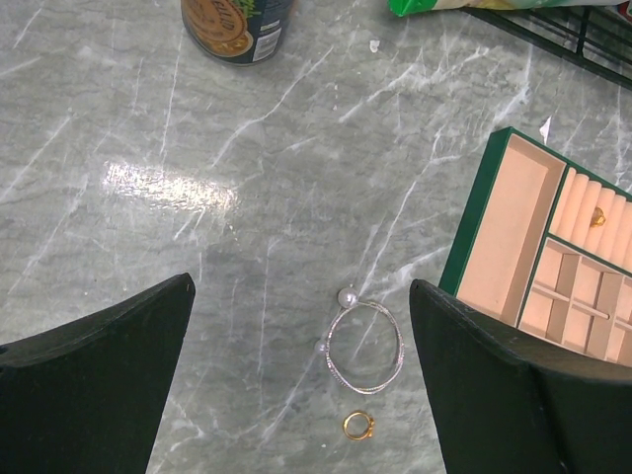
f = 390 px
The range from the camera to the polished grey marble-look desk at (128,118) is 10.2 inches.
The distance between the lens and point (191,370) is 10.7 inches.
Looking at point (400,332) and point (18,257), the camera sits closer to point (18,257).
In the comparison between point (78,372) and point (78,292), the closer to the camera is point (78,372).
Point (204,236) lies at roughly 10.7 inches from the camera.
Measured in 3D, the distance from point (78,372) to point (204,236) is 7.8 inches.
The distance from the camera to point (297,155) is 11.4 inches.
